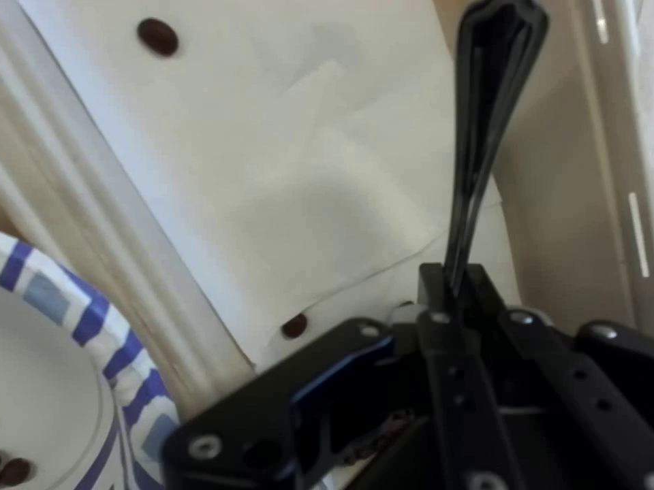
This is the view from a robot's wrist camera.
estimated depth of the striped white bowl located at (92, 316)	13.3 cm
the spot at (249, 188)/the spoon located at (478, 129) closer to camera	the spoon located at (478, 129)
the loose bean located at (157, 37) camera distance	15.3 cm
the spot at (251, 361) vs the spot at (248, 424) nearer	the spot at (248, 424)
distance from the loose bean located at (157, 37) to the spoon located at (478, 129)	9.9 cm
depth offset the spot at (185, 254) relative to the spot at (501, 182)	-2.7 cm
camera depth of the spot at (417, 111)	17.7 cm
